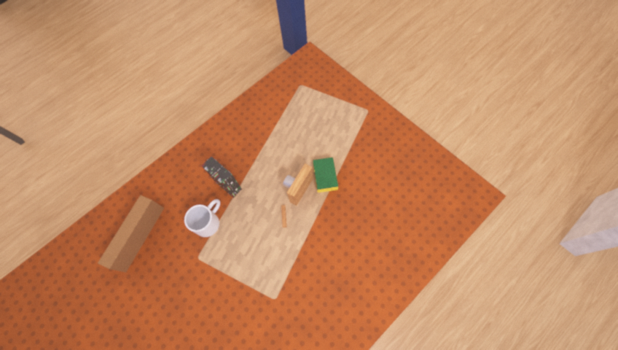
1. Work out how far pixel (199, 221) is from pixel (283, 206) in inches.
11 inches.
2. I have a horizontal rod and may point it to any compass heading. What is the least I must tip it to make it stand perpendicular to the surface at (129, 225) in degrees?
90 deg.
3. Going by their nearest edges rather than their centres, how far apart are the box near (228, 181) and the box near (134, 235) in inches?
7 inches.
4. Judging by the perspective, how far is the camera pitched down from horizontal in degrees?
68 deg.
